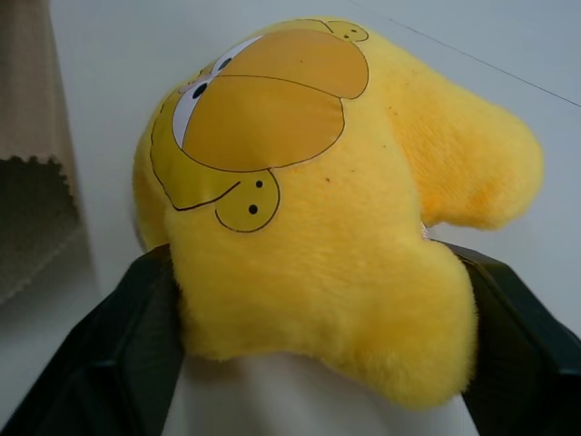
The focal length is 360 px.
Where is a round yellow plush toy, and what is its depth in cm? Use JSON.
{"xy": [337, 226], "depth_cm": 7.4}
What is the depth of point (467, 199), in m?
0.088
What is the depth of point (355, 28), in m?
0.098
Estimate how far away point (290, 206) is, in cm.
7.4
